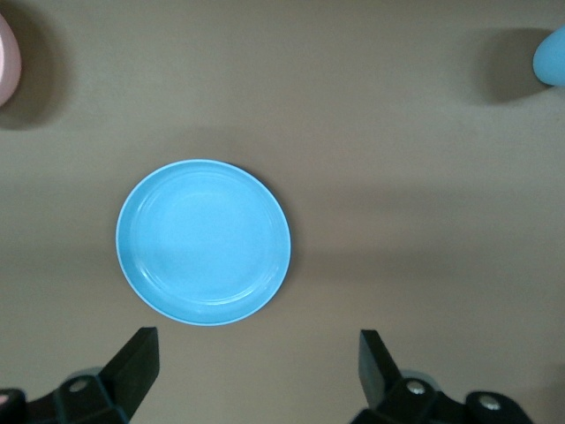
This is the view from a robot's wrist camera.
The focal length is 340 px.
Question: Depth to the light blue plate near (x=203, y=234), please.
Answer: 41.1 centimeters

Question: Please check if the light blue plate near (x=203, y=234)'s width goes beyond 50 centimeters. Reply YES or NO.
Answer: NO

